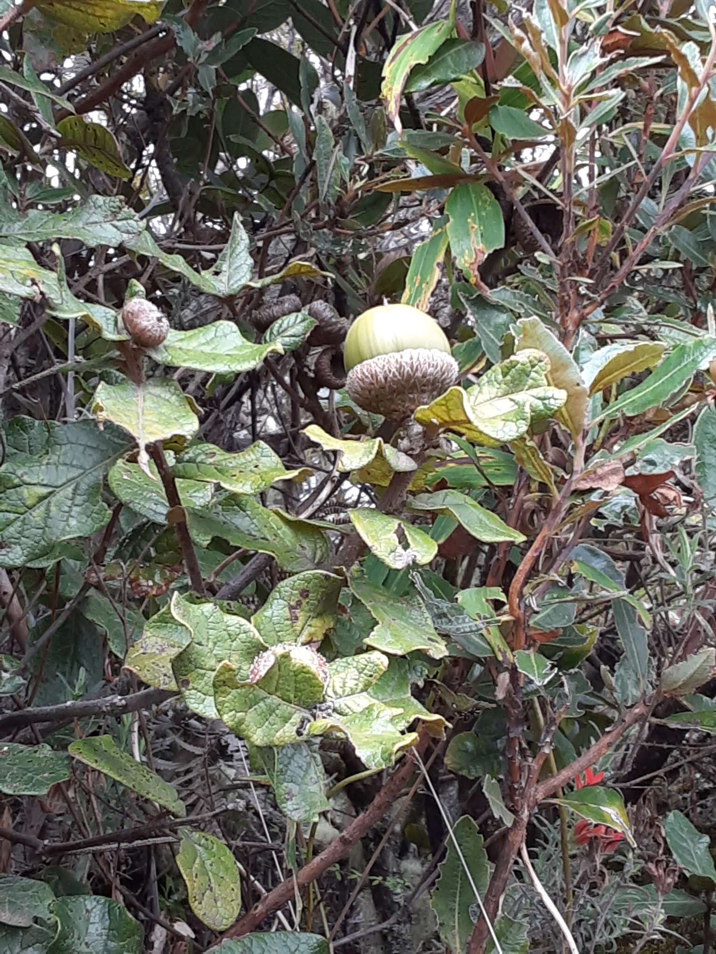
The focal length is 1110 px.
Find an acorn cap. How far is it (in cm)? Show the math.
Location: (401, 381)
Opposite edges: (348, 393), (457, 367)
Apparent size = √((457 - 348)² + (393 - 367)²) = 112 px
True size ≈ 3.3 cm
Distance from the camera = focal length · true size / apparent size = 1110 · 3.3 / 112 = 32.7 cm
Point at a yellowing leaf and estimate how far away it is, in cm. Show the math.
Location: (498, 402)
Opposite edges: (419, 423), (561, 388)
Apparent size = √((561 - 419)² + (423 - 388)²) = 146 px
True size ≈ 3.8 cm
Distance from the camera = focal length · true size / apparent size = 1110 · 3.8 / 146 = 28.9 cm
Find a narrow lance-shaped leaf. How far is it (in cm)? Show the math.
Location: (126, 771)
Opposite edges: (76, 739), (185, 808)
Apparent size = √((185 - 76)² + (808 - 739)²) = 129 px
True size ≈ 4.2 cm
Distance from the camera = focal length · true size / apparent size = 1110 · 4.2 / 129 = 36.1 cm
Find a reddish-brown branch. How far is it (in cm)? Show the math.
Location: (330, 850)
Opposite edges: (222, 938), (426, 743)
Apparent size = √((426 - 222)² + (938 - 743)²) = 282 px
True size ≈ 9.4 cm
Distance from the camera = focal length · true size / apparent size = 1110 · 9.4 / 282 = 37.0 cm
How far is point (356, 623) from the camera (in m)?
0.345
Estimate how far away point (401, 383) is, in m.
0.321
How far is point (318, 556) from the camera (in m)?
0.336
